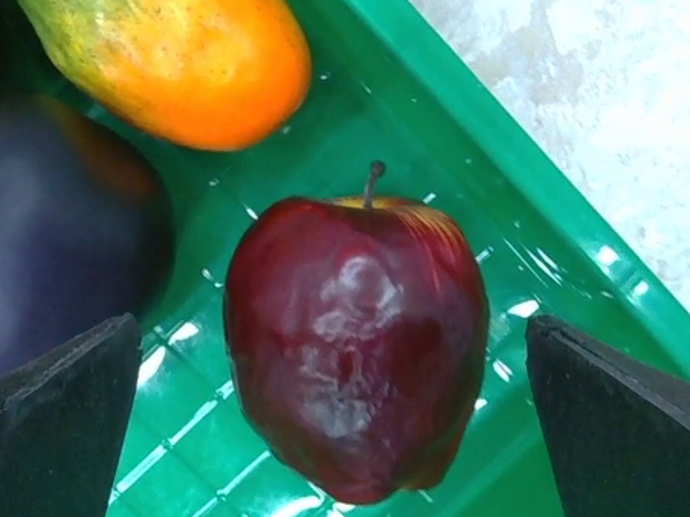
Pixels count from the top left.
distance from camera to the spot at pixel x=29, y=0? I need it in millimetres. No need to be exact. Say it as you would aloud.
one hundred sixty-seven millimetres
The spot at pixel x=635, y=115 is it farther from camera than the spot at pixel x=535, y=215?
yes
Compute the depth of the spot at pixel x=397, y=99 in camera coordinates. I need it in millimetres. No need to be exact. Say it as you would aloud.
one hundred ninety-seven millimetres
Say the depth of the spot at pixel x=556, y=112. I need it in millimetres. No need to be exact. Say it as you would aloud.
two hundred twenty-three millimetres
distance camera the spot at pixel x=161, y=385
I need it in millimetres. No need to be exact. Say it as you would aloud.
two hundred twenty-nine millimetres
